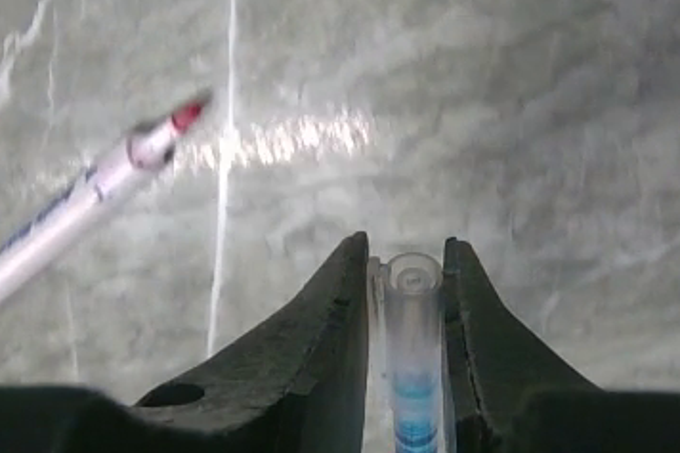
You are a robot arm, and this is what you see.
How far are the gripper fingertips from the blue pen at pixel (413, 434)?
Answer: About 4.2 centimeters.
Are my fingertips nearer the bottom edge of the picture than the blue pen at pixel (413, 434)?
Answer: No.
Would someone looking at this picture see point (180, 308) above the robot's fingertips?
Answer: No.
